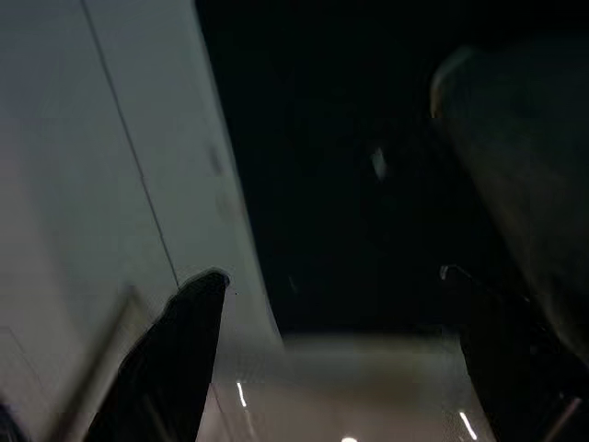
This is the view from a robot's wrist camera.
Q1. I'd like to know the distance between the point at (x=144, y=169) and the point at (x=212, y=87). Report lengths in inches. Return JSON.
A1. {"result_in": 10.2}

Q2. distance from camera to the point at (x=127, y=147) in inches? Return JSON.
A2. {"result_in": 31.0}

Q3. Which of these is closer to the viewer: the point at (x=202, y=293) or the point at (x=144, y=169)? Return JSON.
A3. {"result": "point at (x=202, y=293)"}

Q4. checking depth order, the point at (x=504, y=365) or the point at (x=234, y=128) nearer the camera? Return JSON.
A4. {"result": "point at (x=504, y=365)"}

